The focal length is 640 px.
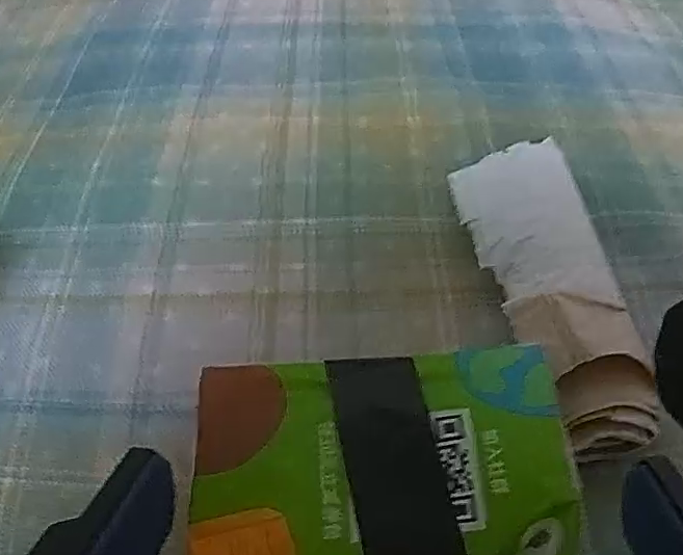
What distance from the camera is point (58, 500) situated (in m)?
0.132

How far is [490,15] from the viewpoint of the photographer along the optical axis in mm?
274

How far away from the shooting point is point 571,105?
22.7 cm

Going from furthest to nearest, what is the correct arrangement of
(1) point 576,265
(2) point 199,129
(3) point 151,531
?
(2) point 199,129 > (1) point 576,265 > (3) point 151,531

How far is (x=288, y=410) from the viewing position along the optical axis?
0.395 ft

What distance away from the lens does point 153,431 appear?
14.4 cm

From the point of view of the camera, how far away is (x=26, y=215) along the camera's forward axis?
19.1cm

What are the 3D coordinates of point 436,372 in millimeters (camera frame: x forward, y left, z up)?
(124, -19, -19)

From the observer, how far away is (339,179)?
0.199m

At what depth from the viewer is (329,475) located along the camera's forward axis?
0.111 meters

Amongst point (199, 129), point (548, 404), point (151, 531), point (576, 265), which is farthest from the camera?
point (199, 129)

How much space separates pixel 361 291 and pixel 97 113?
0.430 ft

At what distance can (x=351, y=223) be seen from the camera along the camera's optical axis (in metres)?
0.186

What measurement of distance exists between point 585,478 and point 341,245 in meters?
0.091

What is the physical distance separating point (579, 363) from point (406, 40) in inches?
6.89

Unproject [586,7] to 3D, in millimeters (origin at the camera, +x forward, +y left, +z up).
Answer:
(285, -121, 137)

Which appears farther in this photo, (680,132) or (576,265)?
(680,132)

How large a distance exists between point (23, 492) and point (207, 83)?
6.44 inches

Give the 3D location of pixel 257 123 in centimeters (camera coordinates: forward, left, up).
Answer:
(21.8, 3.0, 5.4)

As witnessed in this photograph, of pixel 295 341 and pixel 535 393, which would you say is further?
pixel 295 341

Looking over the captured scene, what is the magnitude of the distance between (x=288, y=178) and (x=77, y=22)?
167mm

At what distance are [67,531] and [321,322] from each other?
93 millimetres
